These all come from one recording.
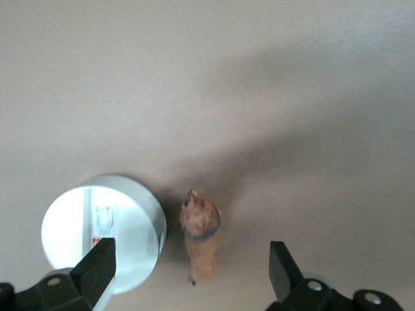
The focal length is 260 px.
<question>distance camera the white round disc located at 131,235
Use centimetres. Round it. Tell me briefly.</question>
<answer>Around 25 centimeters.</answer>
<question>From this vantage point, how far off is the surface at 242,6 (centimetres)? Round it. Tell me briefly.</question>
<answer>That's 23 centimeters.</answer>
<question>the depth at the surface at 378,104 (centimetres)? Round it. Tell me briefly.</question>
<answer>Estimated at 24 centimeters.</answer>
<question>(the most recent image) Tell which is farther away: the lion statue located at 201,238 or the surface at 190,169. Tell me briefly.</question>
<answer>The farther one is the surface at 190,169.</answer>
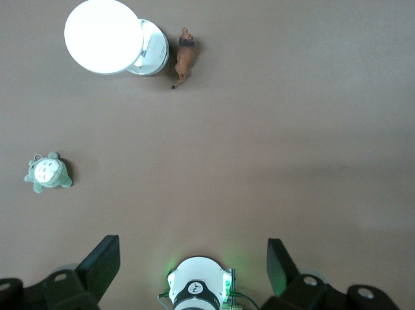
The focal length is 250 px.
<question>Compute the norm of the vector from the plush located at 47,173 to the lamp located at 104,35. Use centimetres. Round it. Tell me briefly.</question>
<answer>About 40 centimeters, straight-line.</answer>
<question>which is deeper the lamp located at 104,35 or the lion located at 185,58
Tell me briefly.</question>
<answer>The more distant is the lion.</answer>
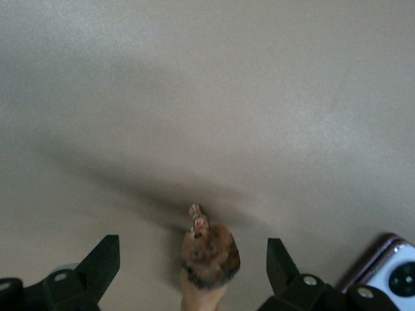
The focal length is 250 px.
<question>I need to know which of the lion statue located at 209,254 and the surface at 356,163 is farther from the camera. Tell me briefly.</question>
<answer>The surface at 356,163, it's more distant.</answer>
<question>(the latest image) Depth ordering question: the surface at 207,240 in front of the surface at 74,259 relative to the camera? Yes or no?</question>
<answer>yes</answer>
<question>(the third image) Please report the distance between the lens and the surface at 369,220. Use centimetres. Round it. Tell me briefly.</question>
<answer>I'd estimate 19 centimeters.</answer>
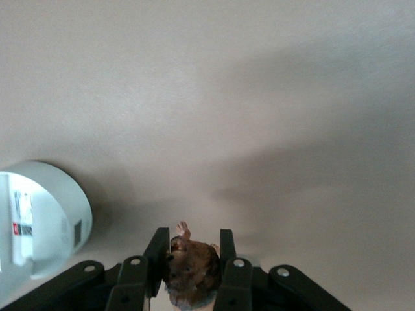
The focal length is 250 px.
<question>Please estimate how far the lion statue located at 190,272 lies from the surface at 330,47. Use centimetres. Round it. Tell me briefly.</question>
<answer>Estimated: 21 centimeters.</answer>
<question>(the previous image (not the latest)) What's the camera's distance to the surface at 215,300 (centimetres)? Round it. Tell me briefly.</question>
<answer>About 15 centimeters from the camera.</answer>
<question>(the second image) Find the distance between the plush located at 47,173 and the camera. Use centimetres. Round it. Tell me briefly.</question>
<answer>61 centimeters from the camera.</answer>
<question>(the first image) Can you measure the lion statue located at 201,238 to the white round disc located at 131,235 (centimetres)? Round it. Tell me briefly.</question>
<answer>Just about 8 centimeters.</answer>
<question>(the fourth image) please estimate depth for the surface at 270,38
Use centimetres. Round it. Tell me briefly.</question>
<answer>It's 21 centimeters away.</answer>
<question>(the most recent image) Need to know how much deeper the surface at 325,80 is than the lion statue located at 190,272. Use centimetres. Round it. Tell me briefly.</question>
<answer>Something like 9 centimeters.</answer>
